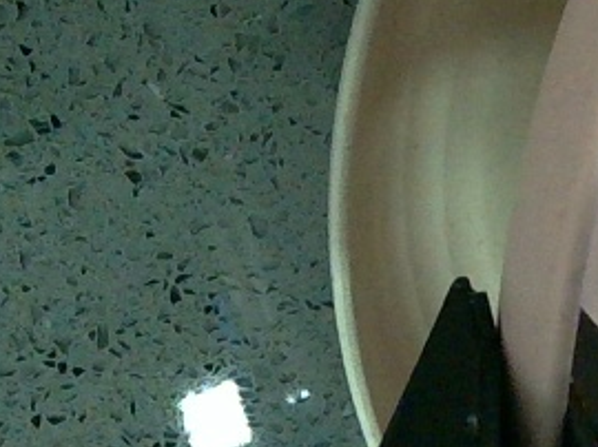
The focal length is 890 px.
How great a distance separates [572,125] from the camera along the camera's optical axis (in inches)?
2.87

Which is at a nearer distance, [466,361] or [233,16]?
[466,361]

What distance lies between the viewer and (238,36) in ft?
0.480

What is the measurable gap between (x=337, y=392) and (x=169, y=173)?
51 mm

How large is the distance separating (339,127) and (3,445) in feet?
0.249

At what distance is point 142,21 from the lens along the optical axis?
141 mm

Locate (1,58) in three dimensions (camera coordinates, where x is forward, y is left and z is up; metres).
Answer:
(0.137, 0.044, 0.025)

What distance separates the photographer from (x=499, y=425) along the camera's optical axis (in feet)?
0.256

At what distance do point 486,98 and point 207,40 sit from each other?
0.159ft

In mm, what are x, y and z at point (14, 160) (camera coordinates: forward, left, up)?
(142, 43, 10)

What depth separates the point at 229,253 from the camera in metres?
0.155

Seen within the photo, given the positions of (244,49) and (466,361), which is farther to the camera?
(244,49)

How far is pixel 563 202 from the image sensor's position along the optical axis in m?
0.074

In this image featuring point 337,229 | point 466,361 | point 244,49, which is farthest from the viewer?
point 244,49

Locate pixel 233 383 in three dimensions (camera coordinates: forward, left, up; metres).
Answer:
(0.160, 0.011, -0.027)

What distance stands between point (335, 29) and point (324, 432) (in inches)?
2.86

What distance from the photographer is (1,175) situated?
14.1cm

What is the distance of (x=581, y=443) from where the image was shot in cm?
7.3

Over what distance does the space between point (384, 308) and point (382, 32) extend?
0.147 ft

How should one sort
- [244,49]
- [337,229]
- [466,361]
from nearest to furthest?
[466,361], [337,229], [244,49]

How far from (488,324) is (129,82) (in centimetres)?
8.0

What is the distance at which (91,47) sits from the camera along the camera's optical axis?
0.461ft
